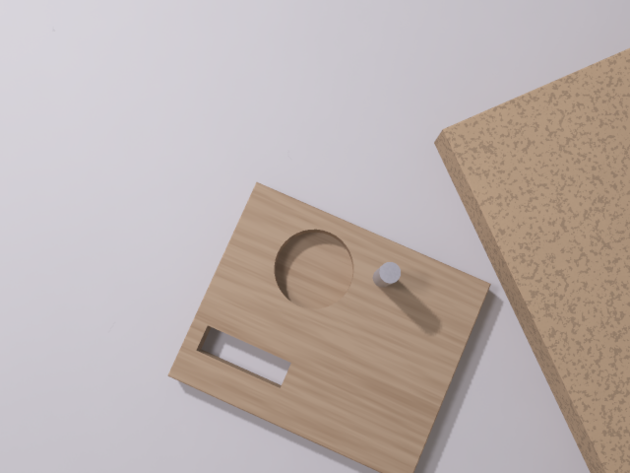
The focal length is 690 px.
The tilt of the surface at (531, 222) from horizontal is 0 degrees.
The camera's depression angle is 83 degrees.
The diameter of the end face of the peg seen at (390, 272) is 0.8 centimeters.
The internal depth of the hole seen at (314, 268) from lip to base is 1.0 centimeters.
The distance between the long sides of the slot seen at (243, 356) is 1.1 centimeters.
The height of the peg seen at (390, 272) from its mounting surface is 3.1 centimeters.
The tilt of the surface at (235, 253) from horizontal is 0 degrees.
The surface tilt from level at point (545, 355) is 89 degrees.
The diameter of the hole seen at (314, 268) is 3.3 centimeters.
